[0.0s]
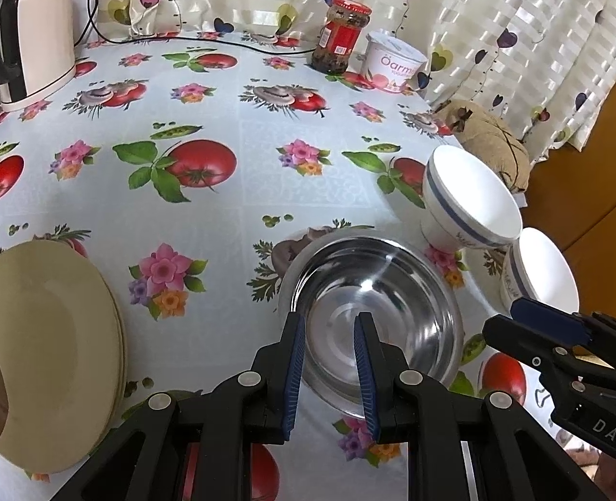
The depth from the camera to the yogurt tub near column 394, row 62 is 16.0 in.
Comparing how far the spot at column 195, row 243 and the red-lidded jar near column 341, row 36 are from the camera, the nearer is the spot at column 195, row 243.
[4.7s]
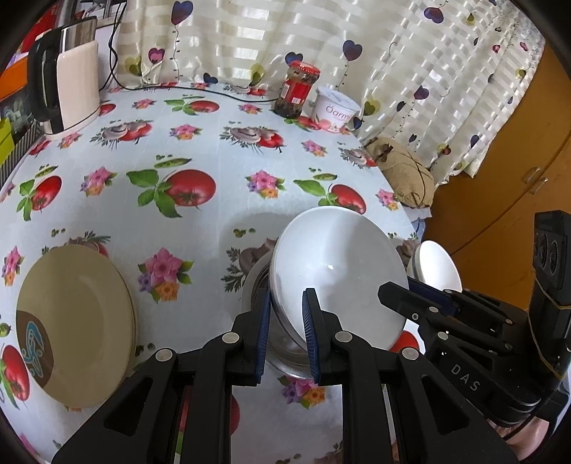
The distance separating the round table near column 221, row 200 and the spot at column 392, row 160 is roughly 22.9 in.
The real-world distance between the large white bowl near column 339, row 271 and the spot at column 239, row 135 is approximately 11.8 in.
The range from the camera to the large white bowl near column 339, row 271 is 7.1 in.
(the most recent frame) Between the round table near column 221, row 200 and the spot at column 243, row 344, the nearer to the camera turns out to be the spot at column 243, row 344.
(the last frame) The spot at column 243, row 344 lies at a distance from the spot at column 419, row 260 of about 9.7 in.
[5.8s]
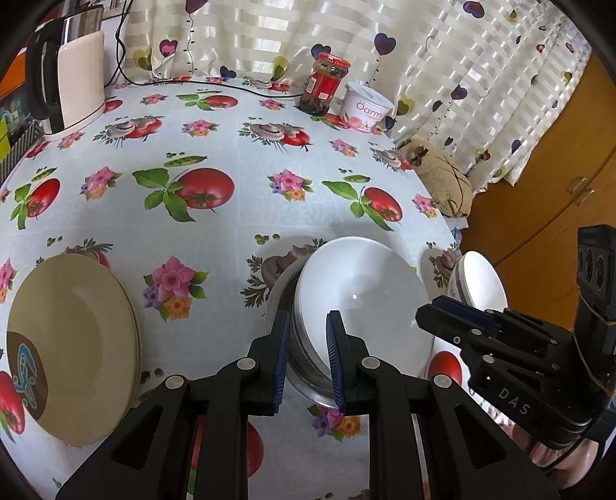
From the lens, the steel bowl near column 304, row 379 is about 5.4 in away.
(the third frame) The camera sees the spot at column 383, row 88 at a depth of 18.2 in.
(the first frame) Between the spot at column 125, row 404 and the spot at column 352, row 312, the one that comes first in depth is the spot at column 125, row 404.
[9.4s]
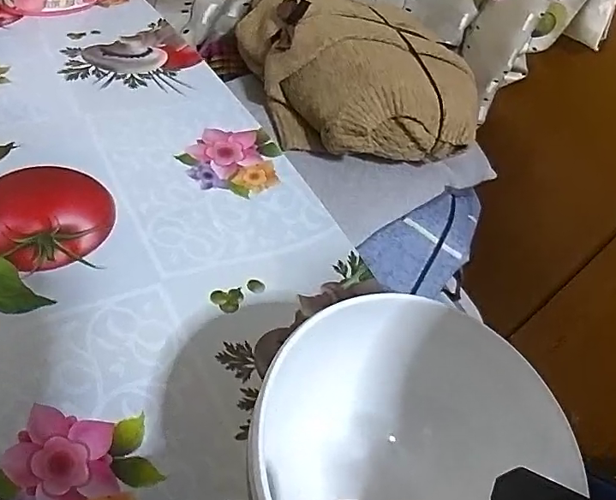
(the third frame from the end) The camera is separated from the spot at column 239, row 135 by 13.9 in.
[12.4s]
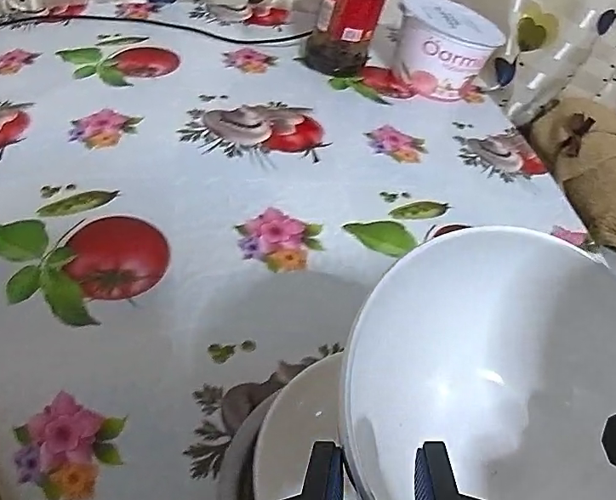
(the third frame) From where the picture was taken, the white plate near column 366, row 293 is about 7.0 in away.
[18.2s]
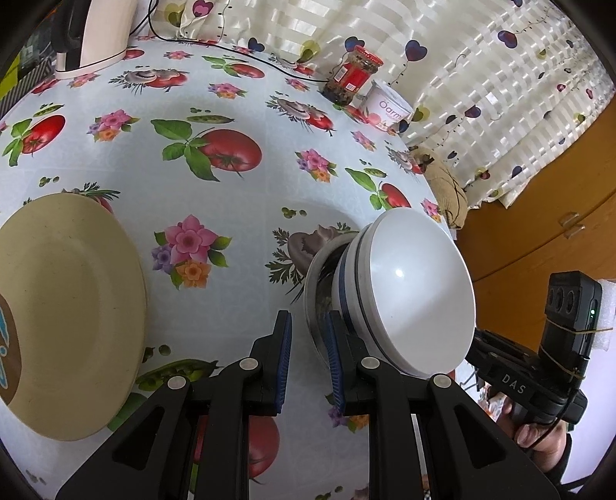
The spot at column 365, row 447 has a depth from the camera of 5.9 in.
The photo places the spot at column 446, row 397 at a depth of 2.2 in.
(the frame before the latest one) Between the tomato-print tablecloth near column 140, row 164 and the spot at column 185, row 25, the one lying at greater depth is the spot at column 185, row 25.
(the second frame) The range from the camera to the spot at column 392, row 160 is 23.9 in.
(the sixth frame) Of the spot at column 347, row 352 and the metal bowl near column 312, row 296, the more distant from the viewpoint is the metal bowl near column 312, row 296.
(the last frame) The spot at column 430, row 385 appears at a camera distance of 2.5 in.
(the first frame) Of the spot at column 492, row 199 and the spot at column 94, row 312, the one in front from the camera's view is the spot at column 94, row 312.
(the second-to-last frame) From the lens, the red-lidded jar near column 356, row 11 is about 18.1 in away.
